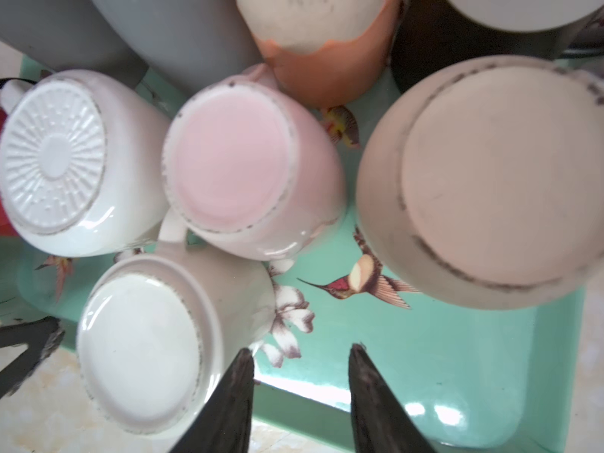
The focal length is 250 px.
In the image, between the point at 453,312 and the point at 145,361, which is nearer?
the point at 145,361

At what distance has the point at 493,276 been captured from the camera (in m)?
0.078

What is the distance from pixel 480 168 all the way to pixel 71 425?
355 millimetres

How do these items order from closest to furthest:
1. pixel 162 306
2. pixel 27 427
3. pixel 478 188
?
pixel 478 188 < pixel 162 306 < pixel 27 427

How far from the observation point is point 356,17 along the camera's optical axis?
0.364 ft

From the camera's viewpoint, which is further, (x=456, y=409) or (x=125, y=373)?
(x=456, y=409)

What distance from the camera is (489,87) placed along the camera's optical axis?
0.081 meters

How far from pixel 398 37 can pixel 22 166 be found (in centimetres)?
22.1

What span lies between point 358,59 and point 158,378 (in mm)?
178

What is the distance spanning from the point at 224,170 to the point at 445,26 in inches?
4.52

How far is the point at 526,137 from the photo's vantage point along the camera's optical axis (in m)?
0.078

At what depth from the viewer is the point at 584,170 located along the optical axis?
2.94 inches

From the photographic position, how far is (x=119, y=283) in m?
0.119

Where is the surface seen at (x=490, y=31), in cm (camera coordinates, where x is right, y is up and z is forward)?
(7.6, 7.4, 10.0)

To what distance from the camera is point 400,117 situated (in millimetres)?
91

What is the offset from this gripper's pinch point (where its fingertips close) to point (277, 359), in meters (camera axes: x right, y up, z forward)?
(-0.018, -0.044, 0.095)

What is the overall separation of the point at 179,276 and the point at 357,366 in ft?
0.276

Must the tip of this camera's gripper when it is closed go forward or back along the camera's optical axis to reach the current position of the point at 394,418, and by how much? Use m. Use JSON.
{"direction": "back", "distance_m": 0.032}

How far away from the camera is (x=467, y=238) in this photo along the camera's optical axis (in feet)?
0.265

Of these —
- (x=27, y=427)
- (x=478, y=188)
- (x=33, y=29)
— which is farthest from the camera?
(x=27, y=427)

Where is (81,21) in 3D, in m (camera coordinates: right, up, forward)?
(-0.132, 0.114, 0.146)

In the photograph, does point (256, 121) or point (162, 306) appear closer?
point (256, 121)

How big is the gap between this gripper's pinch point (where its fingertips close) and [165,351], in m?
0.064

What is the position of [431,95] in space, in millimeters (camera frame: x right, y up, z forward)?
(43, 41, 84)

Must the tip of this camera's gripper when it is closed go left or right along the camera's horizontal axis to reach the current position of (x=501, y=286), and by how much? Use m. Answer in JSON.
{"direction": "right", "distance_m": 0.060}

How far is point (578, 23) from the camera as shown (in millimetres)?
95
